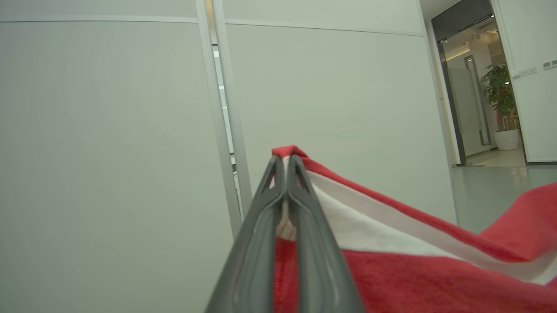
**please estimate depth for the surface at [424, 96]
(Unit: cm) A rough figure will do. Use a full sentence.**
The estimated depth of the surface at [424, 96] from the camera is 107 cm.

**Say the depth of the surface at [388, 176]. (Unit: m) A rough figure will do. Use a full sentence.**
In camera coordinates, the surface at [388, 176] has a depth of 0.90 m.

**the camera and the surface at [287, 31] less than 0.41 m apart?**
Nope

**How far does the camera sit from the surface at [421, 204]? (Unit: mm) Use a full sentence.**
From where the picture was taken, the surface at [421, 204] is about 929 mm away.

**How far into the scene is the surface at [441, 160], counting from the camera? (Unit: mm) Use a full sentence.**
The depth of the surface at [441, 160] is 1021 mm.

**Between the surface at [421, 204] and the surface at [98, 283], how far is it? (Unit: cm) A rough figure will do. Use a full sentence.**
From the surface at [98, 283] to the surface at [421, 204] it is 119 cm.

